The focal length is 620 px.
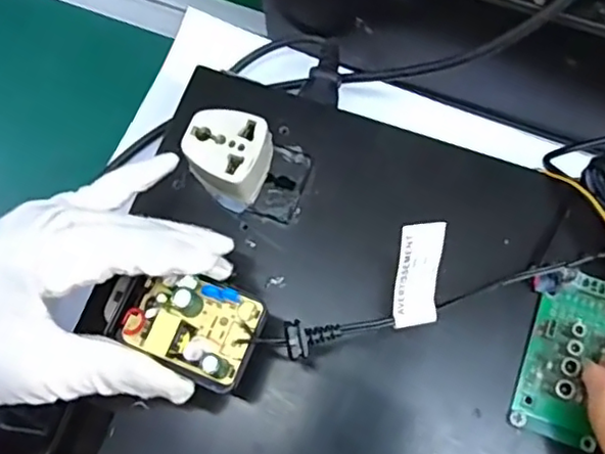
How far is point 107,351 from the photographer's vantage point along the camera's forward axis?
24.6 cm

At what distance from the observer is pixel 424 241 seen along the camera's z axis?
245 mm

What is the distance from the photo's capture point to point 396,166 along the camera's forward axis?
340 millimetres

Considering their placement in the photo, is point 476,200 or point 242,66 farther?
point 242,66

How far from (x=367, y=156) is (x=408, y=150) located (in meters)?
0.022

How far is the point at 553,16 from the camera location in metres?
0.294

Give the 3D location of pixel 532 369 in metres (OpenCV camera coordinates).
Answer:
(0.110, 0.068, 0.297)

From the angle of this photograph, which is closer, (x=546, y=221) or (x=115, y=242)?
(x=115, y=242)

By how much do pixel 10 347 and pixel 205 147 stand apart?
125 mm

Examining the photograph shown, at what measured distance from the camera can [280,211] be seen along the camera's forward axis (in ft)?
1.055

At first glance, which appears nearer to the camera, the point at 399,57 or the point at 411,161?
the point at 411,161

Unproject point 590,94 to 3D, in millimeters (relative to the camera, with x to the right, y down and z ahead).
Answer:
(164, -75, 355)

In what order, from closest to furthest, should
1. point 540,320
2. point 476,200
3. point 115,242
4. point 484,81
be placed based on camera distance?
point 115,242 < point 540,320 < point 476,200 < point 484,81

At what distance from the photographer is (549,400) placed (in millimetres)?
290

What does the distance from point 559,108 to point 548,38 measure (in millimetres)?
44

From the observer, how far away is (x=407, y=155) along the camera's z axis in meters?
0.339

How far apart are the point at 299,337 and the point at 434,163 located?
0.139m

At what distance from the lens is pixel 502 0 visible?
30.6 cm

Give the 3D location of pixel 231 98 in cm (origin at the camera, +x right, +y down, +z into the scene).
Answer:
(-3.9, -7.1, 34.4)

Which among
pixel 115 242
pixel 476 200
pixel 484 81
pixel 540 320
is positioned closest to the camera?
pixel 115 242

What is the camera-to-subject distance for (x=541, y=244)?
322 millimetres

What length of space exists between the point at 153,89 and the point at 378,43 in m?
0.151
